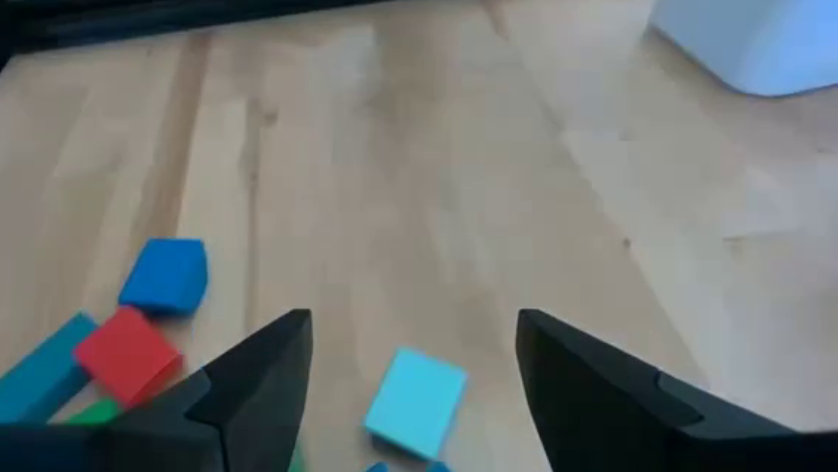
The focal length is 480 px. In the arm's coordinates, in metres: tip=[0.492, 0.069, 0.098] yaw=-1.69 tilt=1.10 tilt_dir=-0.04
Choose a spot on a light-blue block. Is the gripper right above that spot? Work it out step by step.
Light-blue block: pixel (414, 402)
Where the gripper would land: (432, 453)
Gap right in the image ≈ -0.005 m
Gap up in the image ≈ 0.019 m
Image right, in the arm's axes = (cos(yaw), sin(yaw)) = (cos(-1.69), sin(-1.69)) = (-0.119, -0.993)
Image up, in the arm's axes = (-sin(yaw), cos(yaw)) = (0.993, -0.119)
Move = gap right × image right + gap up × image up = -0.005 × (-0.119, -0.993) + 0.019 × (0.993, -0.119) = (0.019, 0.003) m
New position = tip + move = (0.492, 0.069) + (0.019, 0.003) = (0.511, 0.072) m
Length of the move = √(0.019² + 0.003²) = 0.019 m
Lined up (within 0.02 m)? 0.019 < 0.02, so yes
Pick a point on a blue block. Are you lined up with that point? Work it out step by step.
Blue block: pixel (166, 272)
Where the gripper would land: (432, 453)
Gap right in the image ≈ -0.118 m
Gap up in the image ≈ 0.083 m
Image right, in the arm's axes = (cos(yaw), sin(yaw)) = (cos(-1.69), sin(-1.69)) = (-0.119, -0.993)
Image up, in the arm's axes = (-sin(yaw), cos(yaw)) = (0.993, -0.119)
Move = gap right × image right + gap up × image up = -0.118 × (-0.119, -0.993) + 0.083 × (0.993, -0.119) = (0.096, 0.107) m
New position = tip + move = (0.492, 0.069) + (0.096, 0.107) = (0.588, 0.176) m
Length of the move = √(0.096² + 0.107²) = 0.144 m
Lined up (within 0.02 m)? 0.144 ≥ 0.02, so no
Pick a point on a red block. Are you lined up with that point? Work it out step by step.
Red block: pixel (128, 352)
Where the gripper would land: (432, 453)
Gap right in the image ≈ -0.125 m
Gap up in the image ≈ 0.042 m
Image right, in the arm's axes = (cos(yaw), sin(yaw)) = (cos(-1.69), sin(-1.69)) = (-0.119, -0.993)
Image up, in the arm's axes = (-sin(yaw), cos(yaw)) = (0.993, -0.119)
Move = gap right × image right + gap up × image up = -0.125 × (-0.119, -0.993) + 0.042 × (0.993, -0.119) = (0.057, 0.119) m
New position = tip + move = (0.492, 0.069) + (0.057, 0.119) = (0.549, 0.188) m
Length of the move = √(0.057² + 0.119²) = 0.132 m
Lined up (within 0.02 m)? 0.132 ≥ 0.02, so no
